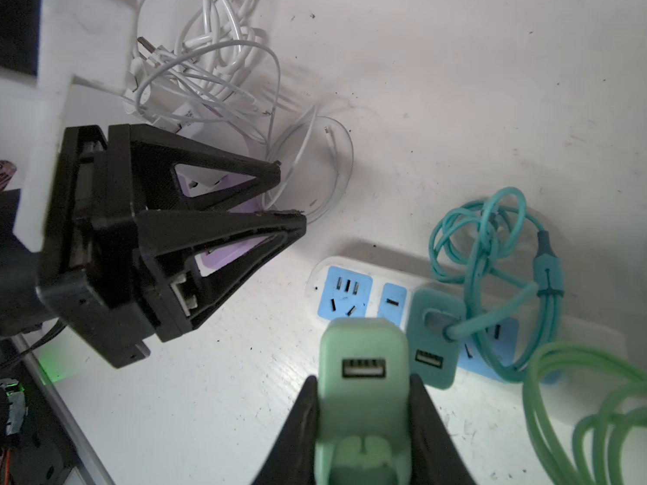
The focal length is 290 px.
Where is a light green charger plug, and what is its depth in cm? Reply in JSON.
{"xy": [362, 444], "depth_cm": 7.5}
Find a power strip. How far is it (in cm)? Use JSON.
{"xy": [351, 287], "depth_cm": 20.1}
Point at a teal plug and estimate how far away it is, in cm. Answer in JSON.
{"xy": [438, 310], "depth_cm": 13.7}
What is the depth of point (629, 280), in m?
0.181
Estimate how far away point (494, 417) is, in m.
0.186
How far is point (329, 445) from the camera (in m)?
0.065
